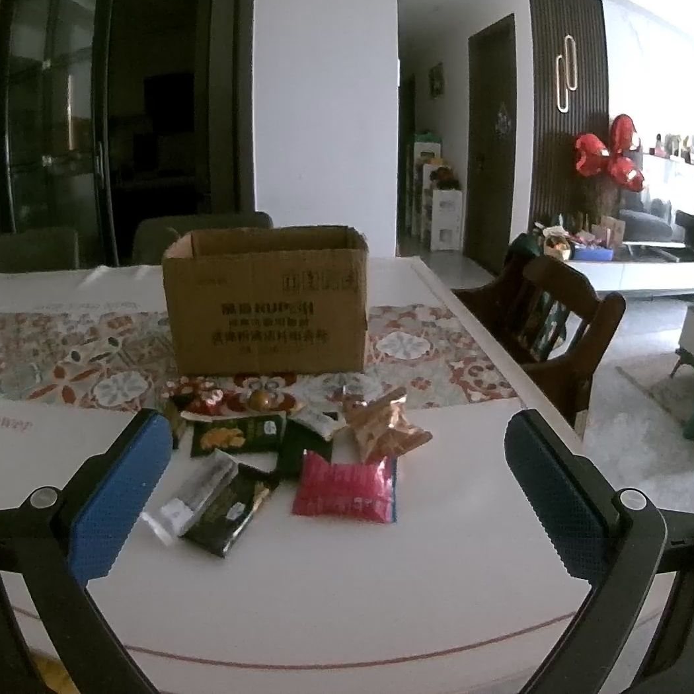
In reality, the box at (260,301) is 227 mm wide.
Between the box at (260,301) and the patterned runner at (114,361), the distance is 249 mm.
